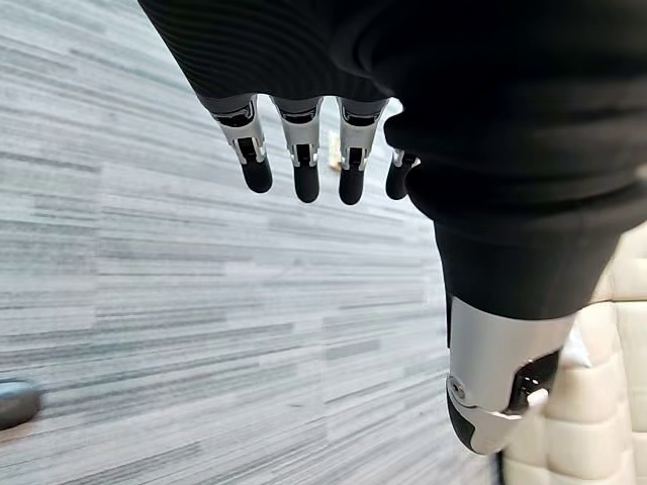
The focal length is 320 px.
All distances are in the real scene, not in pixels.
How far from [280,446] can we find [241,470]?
9.5 cm

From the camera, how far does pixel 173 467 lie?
54.6cm

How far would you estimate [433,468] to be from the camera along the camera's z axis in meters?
1.01

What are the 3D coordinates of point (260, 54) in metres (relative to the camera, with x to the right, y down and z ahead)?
(-0.016, -0.047, 0.072)

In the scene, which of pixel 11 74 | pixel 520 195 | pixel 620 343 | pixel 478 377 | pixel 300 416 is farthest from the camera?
pixel 620 343

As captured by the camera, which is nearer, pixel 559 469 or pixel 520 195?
pixel 520 195

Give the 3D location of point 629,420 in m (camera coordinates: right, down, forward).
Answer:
(1.244, 0.675, 1.282)

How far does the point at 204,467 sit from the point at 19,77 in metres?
0.71

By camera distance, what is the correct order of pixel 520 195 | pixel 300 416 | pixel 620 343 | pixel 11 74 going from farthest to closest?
pixel 620 343 → pixel 300 416 → pixel 11 74 → pixel 520 195

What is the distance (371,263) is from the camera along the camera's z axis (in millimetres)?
935

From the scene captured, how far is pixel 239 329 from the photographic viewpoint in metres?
0.65

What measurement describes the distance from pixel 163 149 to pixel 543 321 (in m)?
0.67

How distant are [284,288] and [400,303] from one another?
43.3 centimetres

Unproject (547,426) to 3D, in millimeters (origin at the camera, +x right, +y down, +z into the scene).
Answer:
(755, 585, 1087)

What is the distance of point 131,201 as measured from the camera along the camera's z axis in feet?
1.79

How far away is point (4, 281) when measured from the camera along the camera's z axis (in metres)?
0.43

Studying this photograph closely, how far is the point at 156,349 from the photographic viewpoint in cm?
54.6

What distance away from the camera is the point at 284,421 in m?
0.70

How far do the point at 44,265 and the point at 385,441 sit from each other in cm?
88.7

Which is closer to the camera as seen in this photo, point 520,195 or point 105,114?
point 520,195

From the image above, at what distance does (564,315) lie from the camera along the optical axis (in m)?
0.06

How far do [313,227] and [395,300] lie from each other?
14.67 inches

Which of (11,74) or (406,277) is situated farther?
(406,277)
